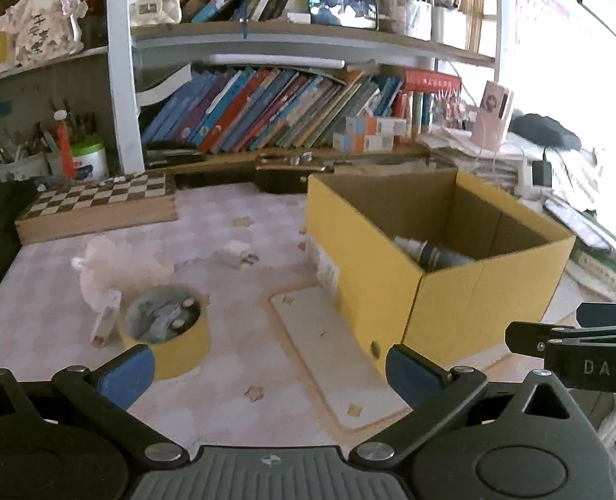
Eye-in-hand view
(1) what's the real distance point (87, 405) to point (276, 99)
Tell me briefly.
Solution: The segment joining point (87, 405) and point (276, 99) has a length of 77.7 centimeters.
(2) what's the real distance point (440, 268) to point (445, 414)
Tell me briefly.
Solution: The segment joining point (440, 268) and point (445, 414) has a length of 38.6 centimeters.
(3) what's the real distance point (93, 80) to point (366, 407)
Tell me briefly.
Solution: The segment joining point (93, 80) and point (366, 407) has a length of 90.7 centimeters.
